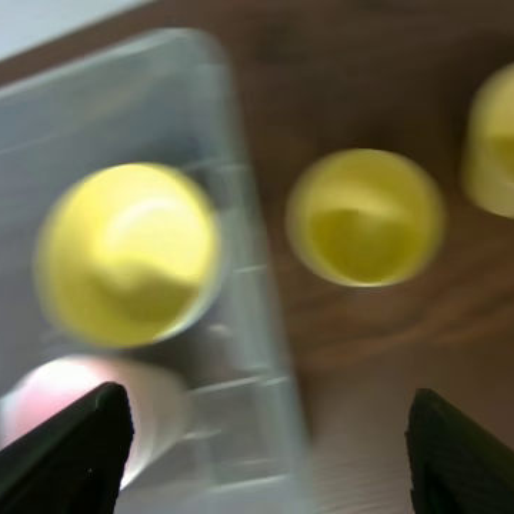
Q: How far sideways must you move the gripper to be aligned with the yellow bowl at (x=129, y=237), in mm? A rough figure will do. Use a full sentence.
A: The sideways correction needed to align the end effector with the yellow bowl at (x=129, y=237) is 101 millimeters left.
Q: How far does the hand have to reach forward to get level with the yellow bowl at (x=129, y=237), in mm? A rough figure will do. Use a full sentence.
A: Moving straight along its axis, the tool tip reaches the level of the yellow bowl at (x=129, y=237) after 247 millimeters.
